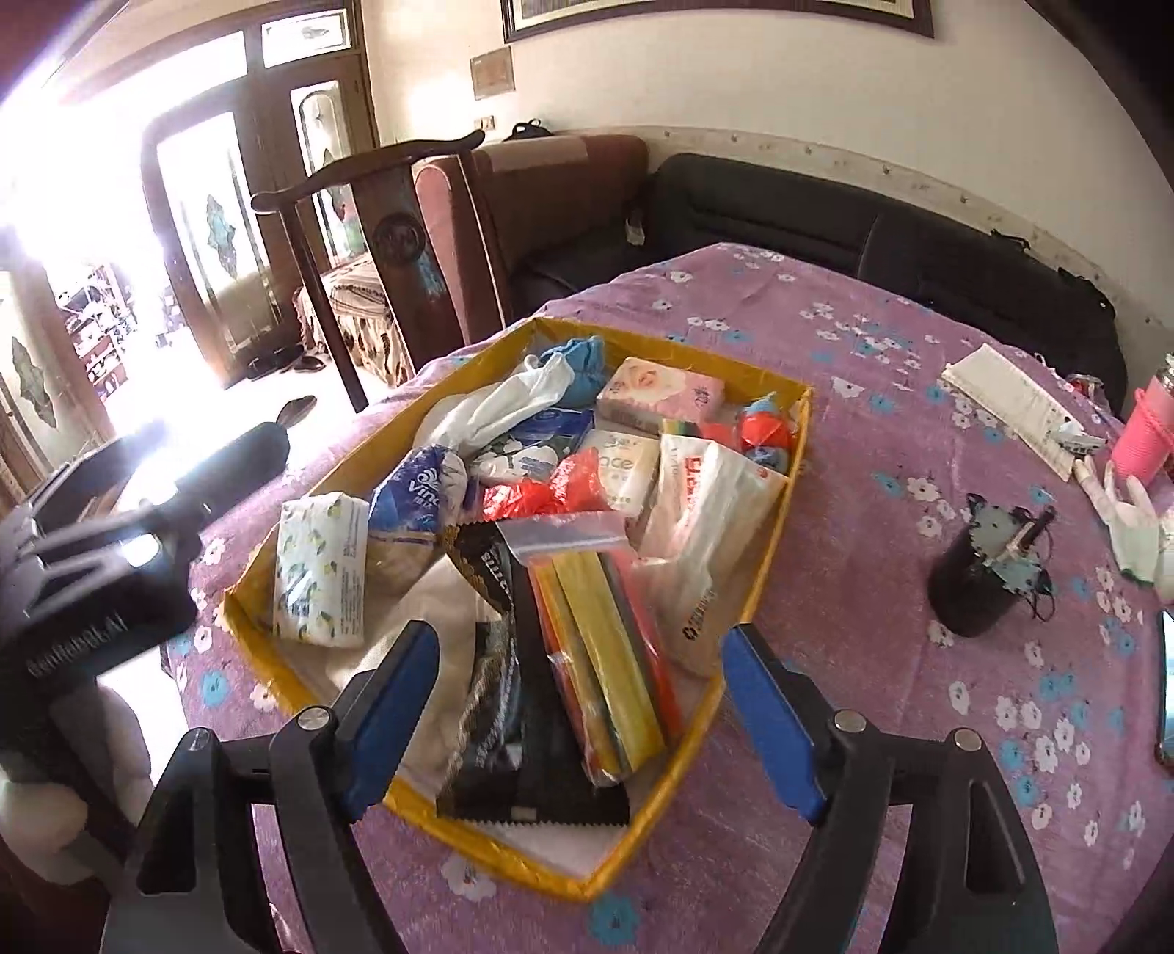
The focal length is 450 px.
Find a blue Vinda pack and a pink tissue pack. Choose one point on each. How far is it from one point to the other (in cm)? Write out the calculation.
Blue Vinda pack: at (415, 492), depth ≈ 23.2 cm
Pink tissue pack: at (661, 393), depth ≈ 29.2 cm
Offset in the image plane ≈ 15.8 cm
Depth offset = 29.2 − 23.2 = 6.0 cm
Straight-line distance = √(offset in the image plane² + depth offset²) = √(15.8² + 6.0²) = 16.9 cm
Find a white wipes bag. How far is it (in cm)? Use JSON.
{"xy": [705, 544], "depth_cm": 18.5}
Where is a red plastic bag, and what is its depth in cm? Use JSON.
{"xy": [544, 489], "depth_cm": 21.6}
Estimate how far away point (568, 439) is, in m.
0.266
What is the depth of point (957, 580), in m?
0.177
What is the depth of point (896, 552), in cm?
22.3
